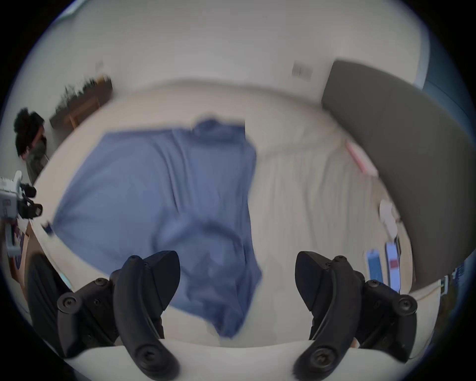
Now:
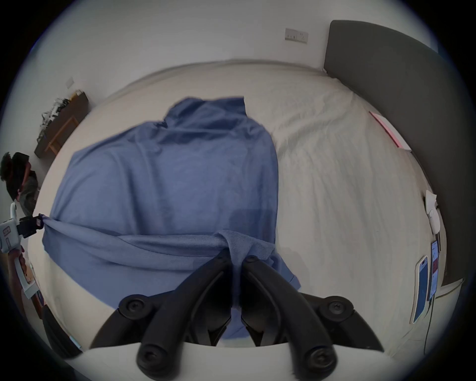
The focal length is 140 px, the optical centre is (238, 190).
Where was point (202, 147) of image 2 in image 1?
[216, 150]
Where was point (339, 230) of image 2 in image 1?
[285, 202]
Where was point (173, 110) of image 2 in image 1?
[200, 124]
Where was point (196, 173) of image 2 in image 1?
[211, 162]
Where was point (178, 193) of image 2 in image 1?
[199, 169]
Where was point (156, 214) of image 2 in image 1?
[184, 177]
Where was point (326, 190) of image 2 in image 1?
[281, 183]
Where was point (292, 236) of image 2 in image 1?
[255, 198]
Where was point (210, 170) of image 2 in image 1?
[218, 161]
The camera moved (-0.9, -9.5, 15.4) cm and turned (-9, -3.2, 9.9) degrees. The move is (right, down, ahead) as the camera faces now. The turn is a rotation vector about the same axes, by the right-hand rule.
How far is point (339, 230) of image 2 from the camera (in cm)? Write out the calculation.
Match in image 1: (285, 202)
Lens distortion: too large to triangulate
Depth by eye ≈ 15.1 cm
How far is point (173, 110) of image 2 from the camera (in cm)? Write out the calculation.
Match in image 1: (200, 124)
Lens distortion: too large to triangulate
Depth by eye ≈ 24.9 cm
